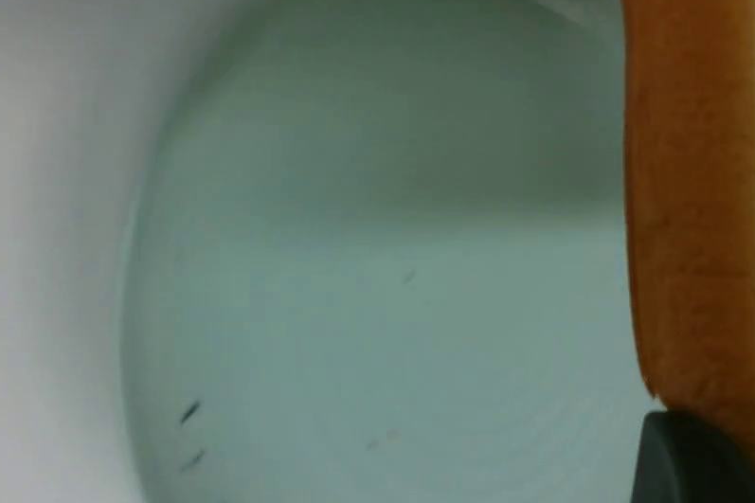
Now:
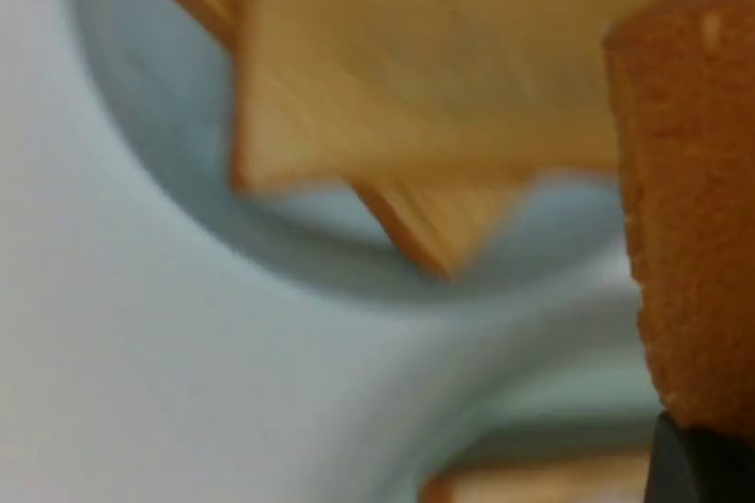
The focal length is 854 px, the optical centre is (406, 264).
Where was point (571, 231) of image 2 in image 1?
out of view
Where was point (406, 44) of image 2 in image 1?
out of view
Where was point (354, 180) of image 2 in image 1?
out of view
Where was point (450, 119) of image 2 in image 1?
out of view
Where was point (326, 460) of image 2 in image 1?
[54, 111]
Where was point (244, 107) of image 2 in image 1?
out of view
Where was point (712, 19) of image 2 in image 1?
moved
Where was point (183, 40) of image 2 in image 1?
out of view
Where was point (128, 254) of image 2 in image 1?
out of view
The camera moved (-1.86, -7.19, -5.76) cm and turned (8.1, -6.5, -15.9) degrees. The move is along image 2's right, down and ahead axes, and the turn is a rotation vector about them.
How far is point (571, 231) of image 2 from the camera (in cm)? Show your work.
In image 1: out of view, so can't triangulate
Depth ≈ 25.1 cm
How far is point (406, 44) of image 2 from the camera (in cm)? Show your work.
In image 1: out of view, so can't triangulate
Depth ≈ 18.9 cm
